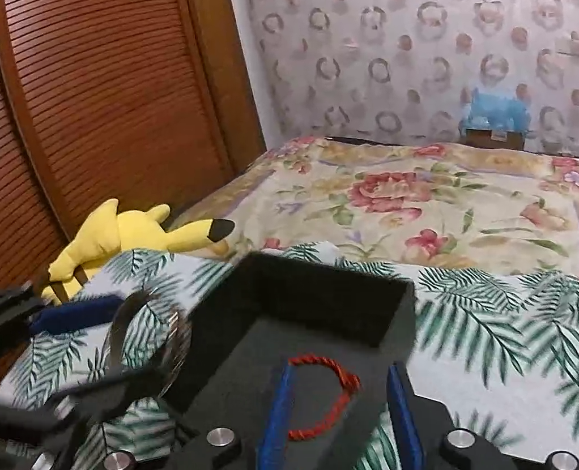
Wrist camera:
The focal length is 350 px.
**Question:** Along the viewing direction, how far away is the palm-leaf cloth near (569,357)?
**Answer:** 16.3 centimetres

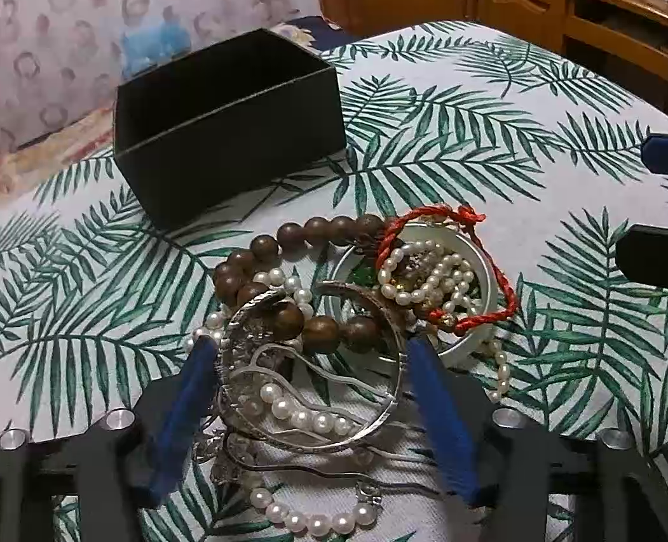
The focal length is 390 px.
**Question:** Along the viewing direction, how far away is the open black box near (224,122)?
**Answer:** 18.3 centimetres

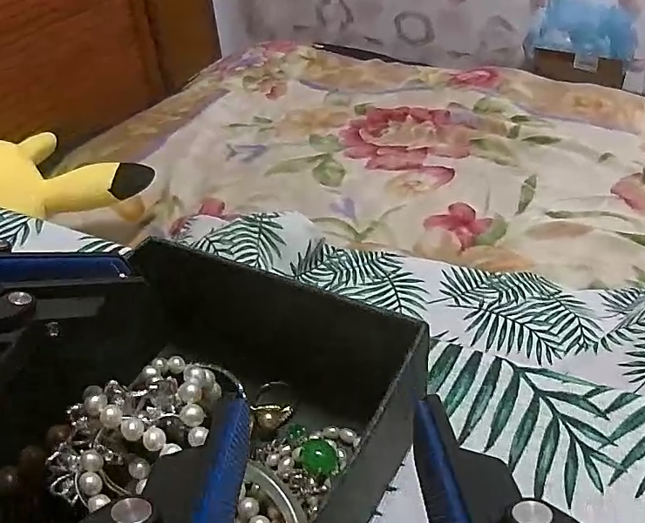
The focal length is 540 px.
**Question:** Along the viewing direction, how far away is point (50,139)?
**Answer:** 84.2 centimetres

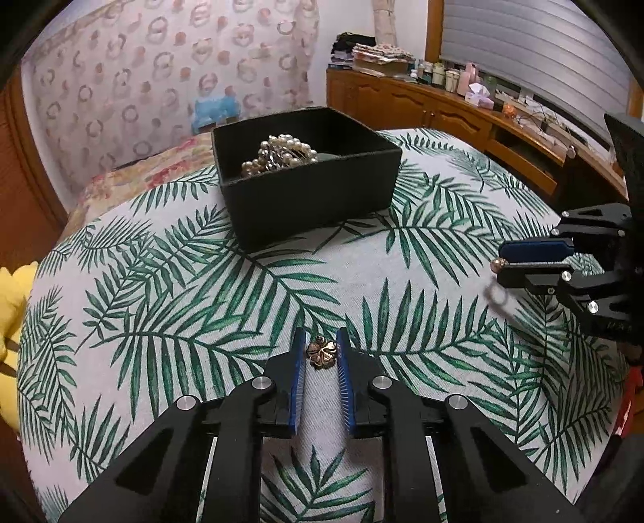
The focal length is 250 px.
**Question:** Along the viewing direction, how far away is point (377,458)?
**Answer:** 9.3 centimetres

